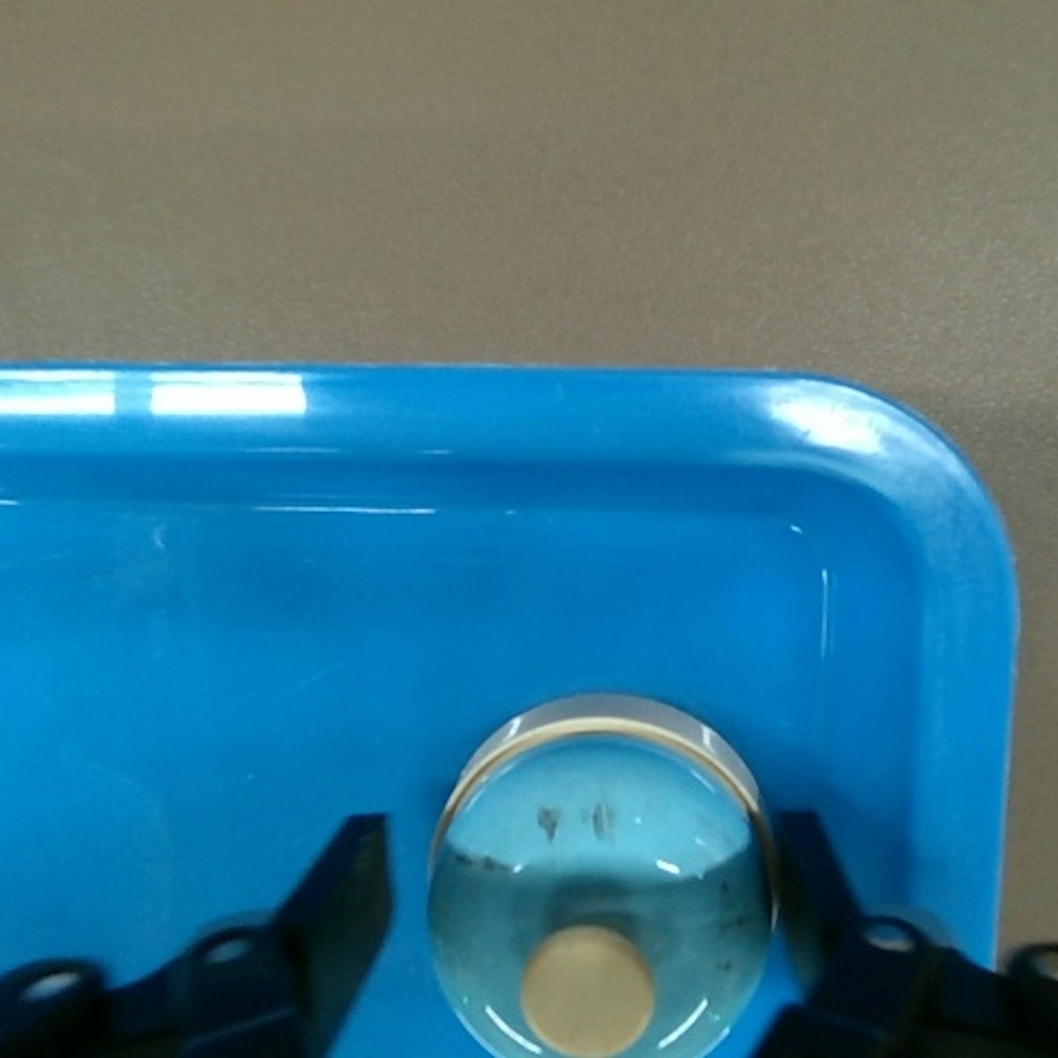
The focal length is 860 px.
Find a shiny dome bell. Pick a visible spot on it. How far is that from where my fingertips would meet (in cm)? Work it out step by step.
Where the fingertips would meet: at (581, 843), depth ≈ 16.4 cm
Shiny dome bell: at (600, 860), depth ≈ 12.9 cm
Ahead = object depth - fingertip depth = 12.9 - 16.4 = -3.5 cm
Right of the fingertips ≈ 0.5 cm
Down from the fingertips ≈ -1.0 cm
Distance = sqrt(ahead^2 + right^2 + down^2) = sqrt((-3.5)^2 + 0.5^2 + (-1.0)^2) = 3.7 cm
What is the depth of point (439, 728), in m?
0.165
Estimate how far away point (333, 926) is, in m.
0.126
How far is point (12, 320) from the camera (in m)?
0.162
